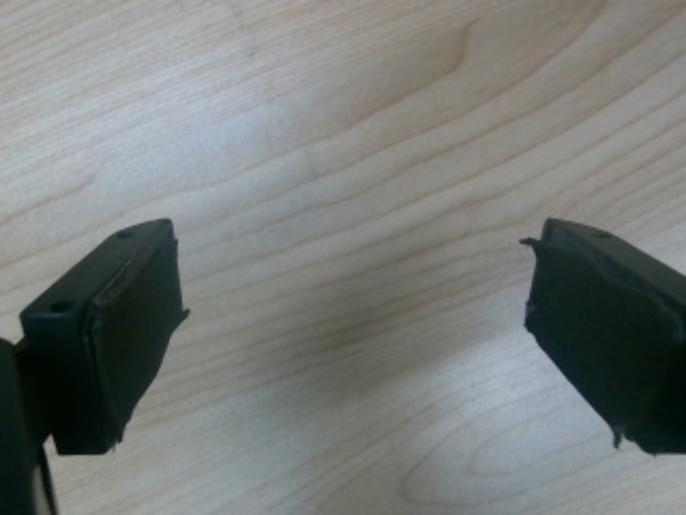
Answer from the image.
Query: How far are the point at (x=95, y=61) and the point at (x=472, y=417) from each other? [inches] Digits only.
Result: 6.7
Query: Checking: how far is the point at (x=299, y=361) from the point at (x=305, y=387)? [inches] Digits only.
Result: 0.3
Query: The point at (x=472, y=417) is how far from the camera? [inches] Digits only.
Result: 5.6
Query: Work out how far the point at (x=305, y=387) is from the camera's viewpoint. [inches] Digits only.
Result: 5.7
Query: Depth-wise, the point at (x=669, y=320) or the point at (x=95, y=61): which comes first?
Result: point at (x=669, y=320)
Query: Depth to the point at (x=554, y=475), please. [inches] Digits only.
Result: 5.5
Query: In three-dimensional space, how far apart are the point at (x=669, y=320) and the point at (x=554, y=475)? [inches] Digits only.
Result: 3.6
